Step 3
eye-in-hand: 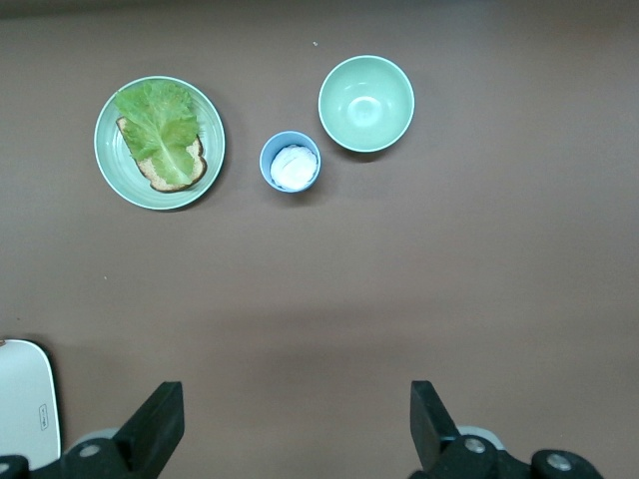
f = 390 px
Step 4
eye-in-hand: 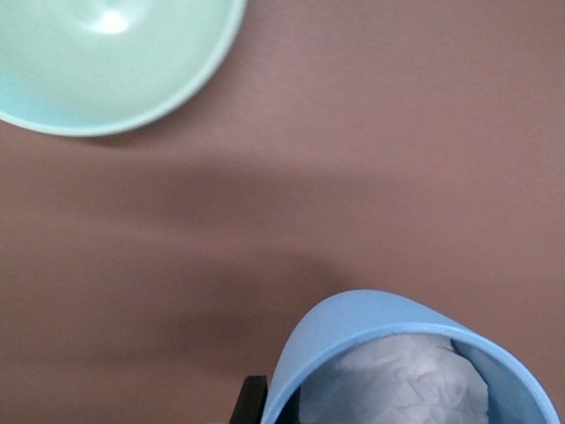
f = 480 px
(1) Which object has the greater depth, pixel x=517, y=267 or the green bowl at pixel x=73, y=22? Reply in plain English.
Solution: Ranking pixel x=517, y=267 and the green bowl at pixel x=73, y=22 by depth, the farther comes out as pixel x=517, y=267.
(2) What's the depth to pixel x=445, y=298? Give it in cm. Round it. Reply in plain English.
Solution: The distance between the lens and pixel x=445, y=298 is 29 centimeters.
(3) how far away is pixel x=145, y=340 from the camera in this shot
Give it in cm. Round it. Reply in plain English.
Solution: Measured from the camera, pixel x=145, y=340 is 27 centimeters away.
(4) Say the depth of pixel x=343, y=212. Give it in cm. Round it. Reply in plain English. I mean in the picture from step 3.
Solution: The distance between the lens and pixel x=343, y=212 is 60 centimeters.
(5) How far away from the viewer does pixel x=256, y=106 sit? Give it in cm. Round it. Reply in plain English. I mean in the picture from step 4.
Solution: Pixel x=256, y=106 has a depth from the camera of 25 centimeters.
